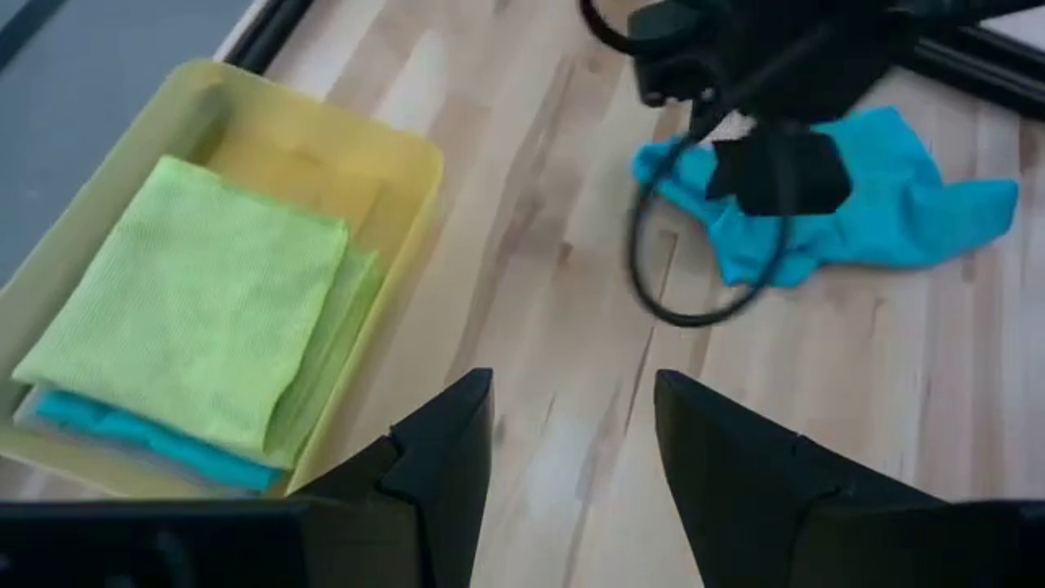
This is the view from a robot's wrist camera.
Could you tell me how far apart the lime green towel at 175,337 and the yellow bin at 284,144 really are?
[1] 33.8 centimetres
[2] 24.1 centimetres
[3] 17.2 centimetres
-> [3]
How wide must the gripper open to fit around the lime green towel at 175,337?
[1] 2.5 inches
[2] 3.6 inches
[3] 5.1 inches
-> [3]
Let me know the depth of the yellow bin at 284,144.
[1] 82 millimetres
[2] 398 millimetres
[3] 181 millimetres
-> [2]
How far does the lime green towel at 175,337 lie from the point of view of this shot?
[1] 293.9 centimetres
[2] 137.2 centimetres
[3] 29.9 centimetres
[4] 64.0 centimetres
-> [3]
